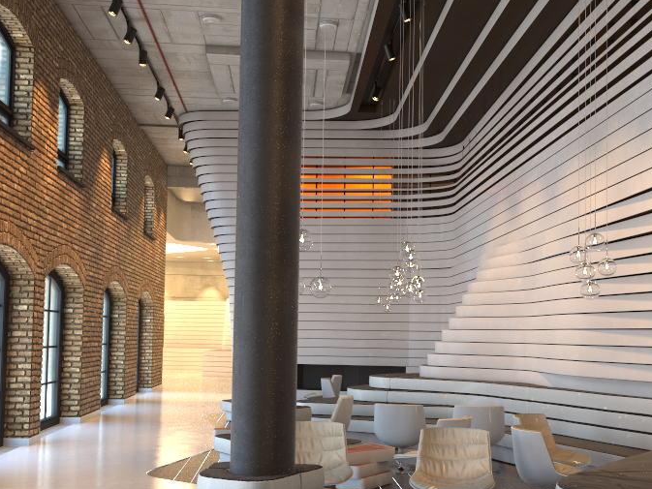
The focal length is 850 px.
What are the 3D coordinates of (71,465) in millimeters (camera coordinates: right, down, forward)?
(-2857, 2484, 9651)

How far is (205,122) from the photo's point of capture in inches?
713

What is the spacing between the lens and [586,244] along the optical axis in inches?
293

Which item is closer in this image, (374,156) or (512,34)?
(512,34)

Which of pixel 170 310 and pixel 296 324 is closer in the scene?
pixel 296 324

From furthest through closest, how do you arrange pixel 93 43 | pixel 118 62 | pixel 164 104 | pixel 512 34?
pixel 164 104
pixel 118 62
pixel 93 43
pixel 512 34

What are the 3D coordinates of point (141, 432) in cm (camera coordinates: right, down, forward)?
(-277, 284, 1291)

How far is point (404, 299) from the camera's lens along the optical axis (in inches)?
682

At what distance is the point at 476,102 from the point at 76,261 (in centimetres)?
698

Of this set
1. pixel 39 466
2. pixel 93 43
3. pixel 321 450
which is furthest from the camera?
pixel 93 43

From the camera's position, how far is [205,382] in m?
26.1

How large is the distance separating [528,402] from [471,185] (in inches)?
223

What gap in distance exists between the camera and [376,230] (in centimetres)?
1755

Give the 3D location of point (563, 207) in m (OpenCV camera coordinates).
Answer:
(2.83, -0.44, 10.07)

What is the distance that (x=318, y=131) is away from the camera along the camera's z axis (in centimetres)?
1788

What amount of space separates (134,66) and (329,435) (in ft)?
32.6

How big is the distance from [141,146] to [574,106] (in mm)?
12311

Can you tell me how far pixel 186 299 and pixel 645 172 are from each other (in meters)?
32.1

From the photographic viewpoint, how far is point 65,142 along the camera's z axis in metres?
14.1

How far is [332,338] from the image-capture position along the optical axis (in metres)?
17.6

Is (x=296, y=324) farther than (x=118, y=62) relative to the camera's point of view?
No

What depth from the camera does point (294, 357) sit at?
4.94 metres

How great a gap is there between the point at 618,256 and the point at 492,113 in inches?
240
